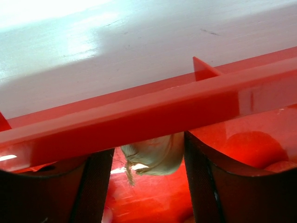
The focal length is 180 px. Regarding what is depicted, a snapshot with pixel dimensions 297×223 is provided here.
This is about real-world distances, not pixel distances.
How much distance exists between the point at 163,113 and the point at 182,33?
8.1cm

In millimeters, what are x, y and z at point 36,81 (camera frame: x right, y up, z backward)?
(-84, 21, -134)

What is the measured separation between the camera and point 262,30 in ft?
0.414

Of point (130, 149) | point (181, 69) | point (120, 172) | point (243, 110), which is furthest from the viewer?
point (120, 172)

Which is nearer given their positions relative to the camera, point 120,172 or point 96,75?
point 96,75

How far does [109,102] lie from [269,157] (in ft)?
0.541

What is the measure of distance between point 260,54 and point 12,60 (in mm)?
179

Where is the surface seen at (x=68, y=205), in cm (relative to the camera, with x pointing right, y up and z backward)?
(-3.0, -3.6, -6.7)

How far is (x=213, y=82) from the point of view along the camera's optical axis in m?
0.068

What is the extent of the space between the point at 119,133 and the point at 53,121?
2.7cm

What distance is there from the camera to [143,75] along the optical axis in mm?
136

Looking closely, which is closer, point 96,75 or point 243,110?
point 243,110

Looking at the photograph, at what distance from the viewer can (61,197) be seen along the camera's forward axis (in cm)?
6.1

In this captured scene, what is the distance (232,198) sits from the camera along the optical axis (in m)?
0.060

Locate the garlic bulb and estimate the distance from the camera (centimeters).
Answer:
(153, 155), 11.8 centimeters

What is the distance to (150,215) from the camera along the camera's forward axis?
207mm

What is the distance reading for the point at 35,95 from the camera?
13.8 centimetres

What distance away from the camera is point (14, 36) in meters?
0.120
